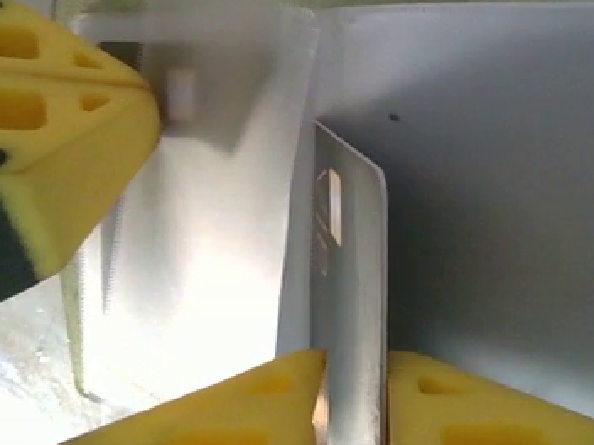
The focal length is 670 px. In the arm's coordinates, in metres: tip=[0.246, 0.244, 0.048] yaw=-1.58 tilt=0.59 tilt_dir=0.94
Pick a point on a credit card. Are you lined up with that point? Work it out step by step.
Credit card: at (351, 262)
Spot straight below the gripper: (448, 297)
Error right in the image ≈ -0.010 m
Error up in the image ≈ 0.011 m
Image right, in the arm's axes = (cos(yaw), sin(yaw)) = (cos(-1.58), sin(-1.58)) = (-0.009, -1.000)
Image up, in the arm's axes = (-sin(yaw), cos(yaw)) = (1.000, -0.009)
Move = error right × image right + error up × image up = -0.010 × (-0.009, -1.000) + 0.011 × (1.000, -0.009) = (0.011, 0.010) m
New position = tip + move = (0.246, 0.244) + (0.011, 0.010) = (0.257, 0.254) m
Length of the move = √(0.011² + 0.010²) = 0.015 m
Lined up (within 0.02 m)? 0.015 < 0.02, so yes
